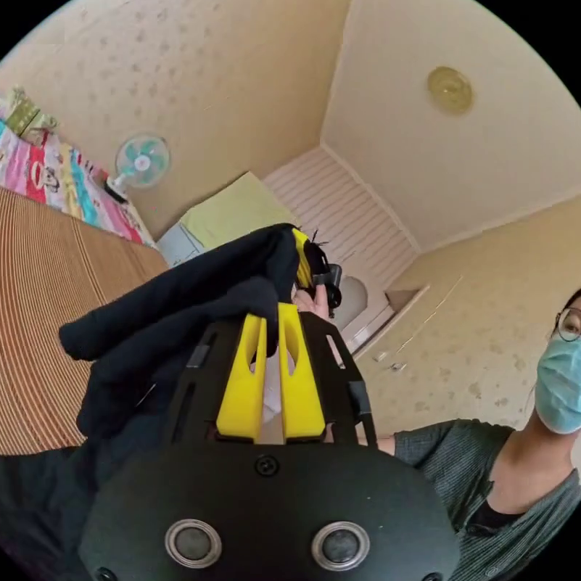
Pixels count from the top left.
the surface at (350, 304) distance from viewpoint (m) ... 2.44
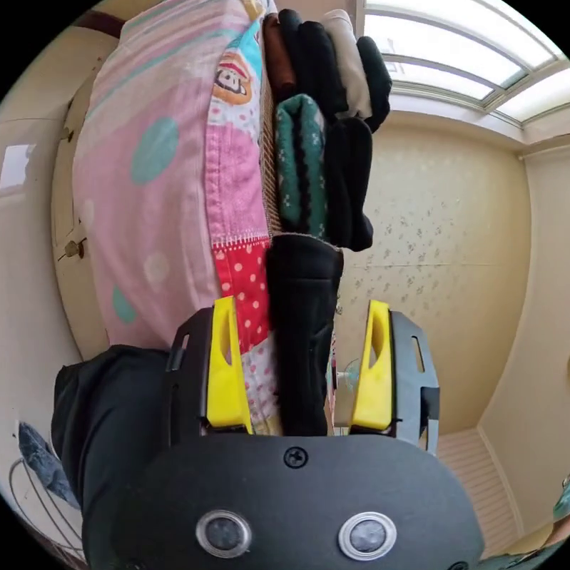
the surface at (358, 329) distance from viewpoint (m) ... 1.87
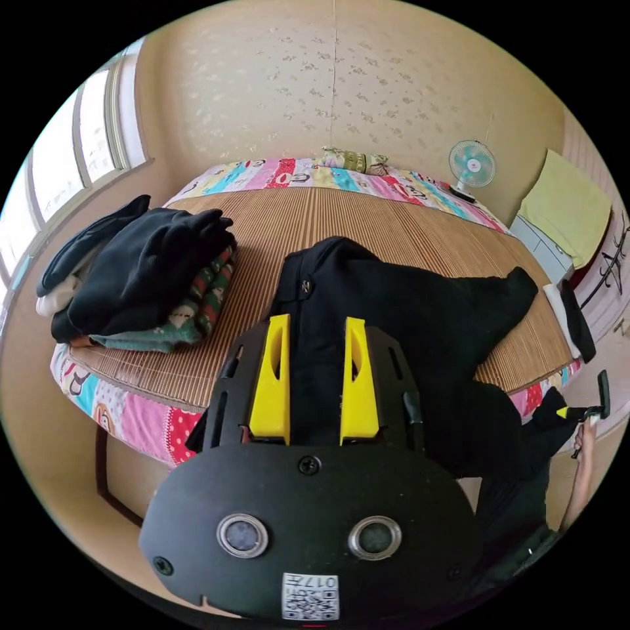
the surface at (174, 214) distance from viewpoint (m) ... 0.28
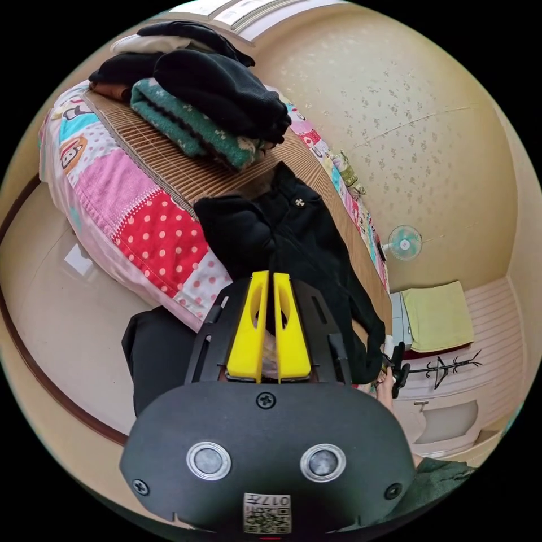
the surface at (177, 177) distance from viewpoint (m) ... 0.19
